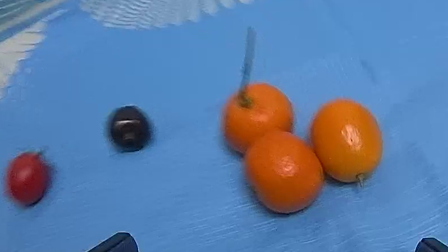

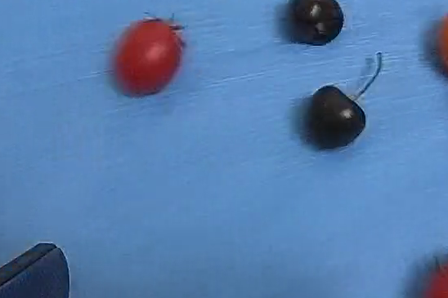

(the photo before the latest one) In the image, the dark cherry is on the left.
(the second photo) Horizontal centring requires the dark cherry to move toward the left.
